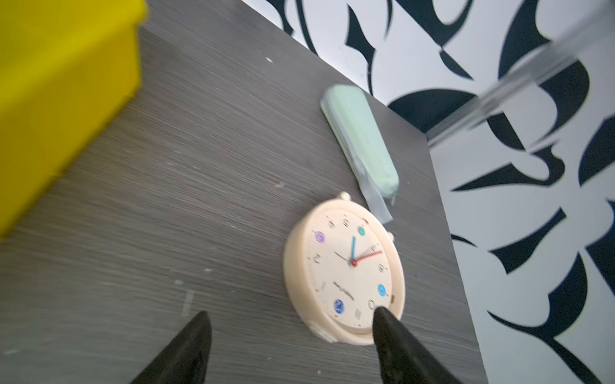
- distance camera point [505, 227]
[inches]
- Roughly 15.0 in.
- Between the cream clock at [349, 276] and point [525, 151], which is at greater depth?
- Point [525, 151].
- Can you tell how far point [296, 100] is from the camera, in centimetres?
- Roughly 31.2 cm.
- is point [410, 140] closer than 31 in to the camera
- Yep.
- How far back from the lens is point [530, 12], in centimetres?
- Roughly 36.4 cm.
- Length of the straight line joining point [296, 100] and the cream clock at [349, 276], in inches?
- Roughly 9.2 in.
